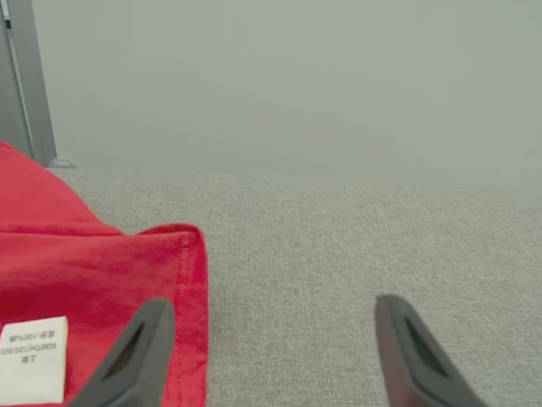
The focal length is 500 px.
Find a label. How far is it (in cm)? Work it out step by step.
Position in the image: (26, 367)
Edge pixels: (27, 403), (32, 321)
Apparent span = √((32 - 27)² + (403 - 321)²) = 82 px
Physical span ≈ 3.1 cm
Distance = focal length · physical span / apparent span = 500 · 3.1 / 82 = 18.9 cm
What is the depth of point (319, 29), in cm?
64.9
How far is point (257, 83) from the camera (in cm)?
68.2
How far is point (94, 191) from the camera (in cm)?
36.9
